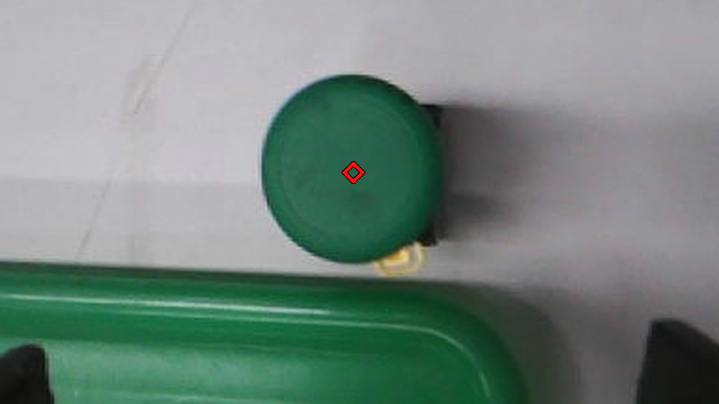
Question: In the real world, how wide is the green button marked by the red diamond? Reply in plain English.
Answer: Measured across, the green button marked by the red diamond comes to 0.038 m.

